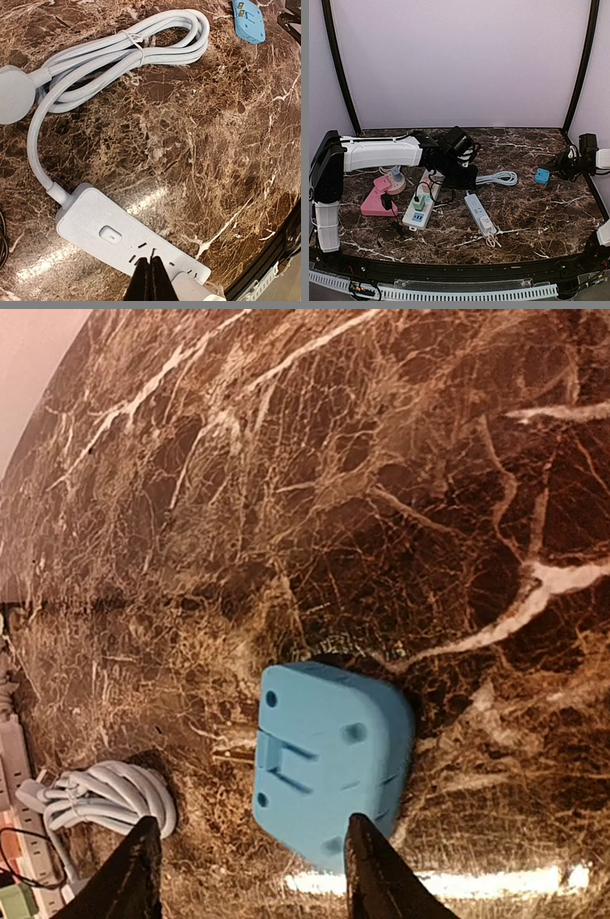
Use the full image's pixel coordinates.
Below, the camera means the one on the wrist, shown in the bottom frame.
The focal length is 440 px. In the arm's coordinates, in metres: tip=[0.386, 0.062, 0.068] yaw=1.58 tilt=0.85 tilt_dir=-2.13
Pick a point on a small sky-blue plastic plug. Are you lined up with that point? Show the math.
Small sky-blue plastic plug: pixel (333, 779)
Spot straight below the gripper: (346, 783)
Gap right in the picture ≈ -0.005 m
Gap up in the picture ≈ -0.001 m
Picture right, in the arm's axes = (cos(yaw), sin(yaw)) = (cos(1.58), sin(1.58)) = (-0.009, 1.000)
Picture up, in the arm's axes = (-sin(yaw), cos(yaw)) = (-1.000, -0.009)
Move = gap right × picture right + gap up × picture up = -0.005 × (-0.009, 1.000) + (-0.001) × (-1.000, -0.009) = (0.001, -0.005) m
New position = tip + move = (0.386, 0.062) + (0.001, -0.005) = (0.387, 0.057) m
Length of the move = √(0.001² + (-0.005)²) = 0.005 m
Lined up (within 0.02 m)? 0.005 < 0.02, so yes
